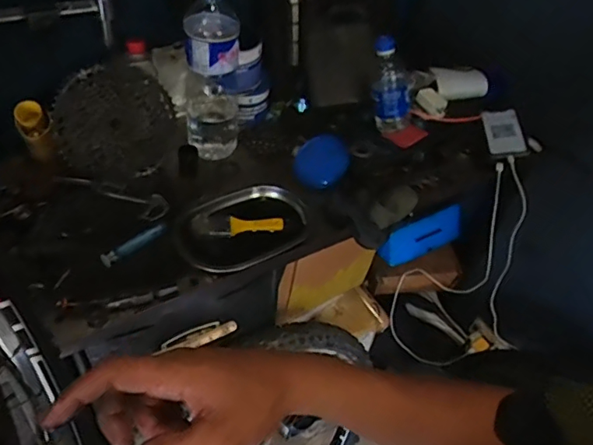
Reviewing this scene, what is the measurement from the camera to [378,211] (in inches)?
32.85

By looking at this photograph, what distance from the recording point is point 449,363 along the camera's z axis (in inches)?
53.08

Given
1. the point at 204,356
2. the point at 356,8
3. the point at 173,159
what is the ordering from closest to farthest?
the point at 204,356 → the point at 173,159 → the point at 356,8

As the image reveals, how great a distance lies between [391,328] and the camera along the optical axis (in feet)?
4.394

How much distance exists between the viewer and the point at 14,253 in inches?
30.01

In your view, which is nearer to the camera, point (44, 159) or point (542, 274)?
point (44, 159)

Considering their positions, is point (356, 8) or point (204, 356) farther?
point (356, 8)

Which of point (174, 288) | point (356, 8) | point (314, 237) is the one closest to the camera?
point (174, 288)

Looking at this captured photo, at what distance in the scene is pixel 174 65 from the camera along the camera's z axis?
0.967 m

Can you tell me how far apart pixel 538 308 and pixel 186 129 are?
80.7cm

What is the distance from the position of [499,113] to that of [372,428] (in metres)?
0.849

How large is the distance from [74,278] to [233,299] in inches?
9.32

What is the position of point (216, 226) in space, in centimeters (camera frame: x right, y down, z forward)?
(-12.7, 0.7, 84.2)

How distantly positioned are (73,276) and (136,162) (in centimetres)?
23.7

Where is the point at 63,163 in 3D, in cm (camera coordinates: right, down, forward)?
(-38.9, -9.8, 88.2)

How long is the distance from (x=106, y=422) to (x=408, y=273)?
97.9 cm

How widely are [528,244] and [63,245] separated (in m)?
0.838

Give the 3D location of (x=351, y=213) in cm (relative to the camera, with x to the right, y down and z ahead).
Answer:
(8.9, -1.5, 86.0)

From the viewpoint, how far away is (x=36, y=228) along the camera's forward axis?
0.811 meters

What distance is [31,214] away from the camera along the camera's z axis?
810 mm

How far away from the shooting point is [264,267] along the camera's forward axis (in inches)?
32.55

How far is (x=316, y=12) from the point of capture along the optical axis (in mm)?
1000

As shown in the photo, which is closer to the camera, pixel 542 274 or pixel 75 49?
pixel 75 49
